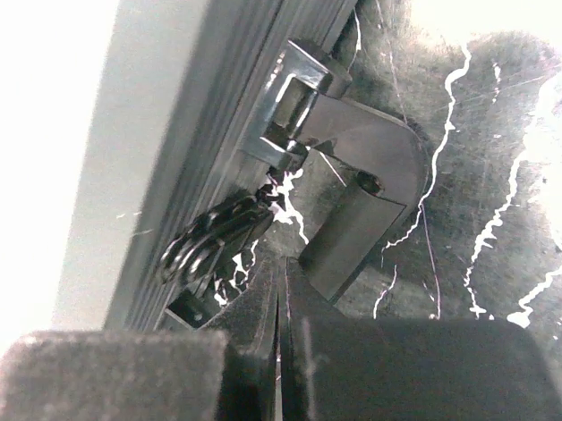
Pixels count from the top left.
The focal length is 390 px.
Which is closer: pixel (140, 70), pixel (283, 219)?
Pixel (140, 70), it seems.
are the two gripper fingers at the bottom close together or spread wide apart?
close together
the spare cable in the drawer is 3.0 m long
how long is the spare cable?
3.0 m
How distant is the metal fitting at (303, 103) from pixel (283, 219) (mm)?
Close to 81 mm.
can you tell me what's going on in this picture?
a dark gripper is reaching toward some black and grey fittings beside a ridged silver-grey bar, on a dark marble-patterned surface with white veins.
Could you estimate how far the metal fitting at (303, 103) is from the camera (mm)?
Maybe 113 mm.
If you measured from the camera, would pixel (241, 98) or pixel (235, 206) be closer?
pixel (241, 98)
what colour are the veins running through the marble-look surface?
white
